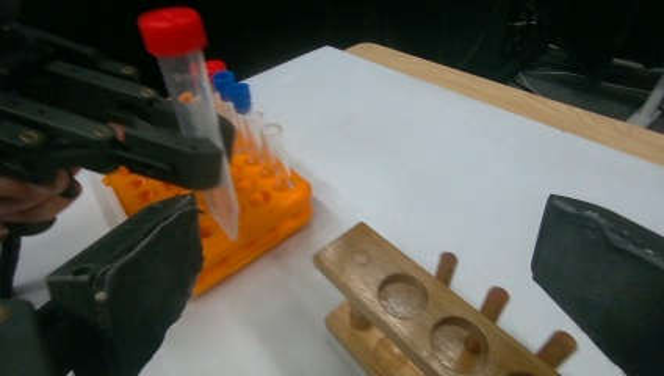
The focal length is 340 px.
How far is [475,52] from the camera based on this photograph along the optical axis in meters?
1.463

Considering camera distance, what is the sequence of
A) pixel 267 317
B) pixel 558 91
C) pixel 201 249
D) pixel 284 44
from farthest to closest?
pixel 558 91
pixel 284 44
pixel 267 317
pixel 201 249

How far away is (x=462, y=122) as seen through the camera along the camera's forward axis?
399 millimetres

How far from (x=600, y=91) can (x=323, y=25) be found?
1.348 metres

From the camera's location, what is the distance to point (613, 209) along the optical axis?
11.34 inches

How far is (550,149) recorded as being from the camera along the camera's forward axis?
35.1 centimetres

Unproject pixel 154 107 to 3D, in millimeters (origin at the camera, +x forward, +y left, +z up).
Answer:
(163, 85, 39)

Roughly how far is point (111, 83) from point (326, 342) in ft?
0.639

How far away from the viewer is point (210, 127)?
0.146 m

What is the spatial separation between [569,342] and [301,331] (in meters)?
0.155

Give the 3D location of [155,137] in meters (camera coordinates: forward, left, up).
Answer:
(0.139, 0.072, 0.021)

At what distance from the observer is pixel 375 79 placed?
49.9cm

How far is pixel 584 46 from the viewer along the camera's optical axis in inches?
59.54

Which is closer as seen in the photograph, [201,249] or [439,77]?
[201,249]

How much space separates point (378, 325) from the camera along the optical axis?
14.9 centimetres

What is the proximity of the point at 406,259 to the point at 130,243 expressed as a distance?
0.131 metres

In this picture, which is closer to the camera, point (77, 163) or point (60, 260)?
point (77, 163)

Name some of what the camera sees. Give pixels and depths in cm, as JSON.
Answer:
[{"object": "orange rack", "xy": [259, 204], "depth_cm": 26.8}, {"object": "wooden rack", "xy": [400, 301], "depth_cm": 15.6}, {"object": "held tube", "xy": [194, 101], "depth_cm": 13.6}]
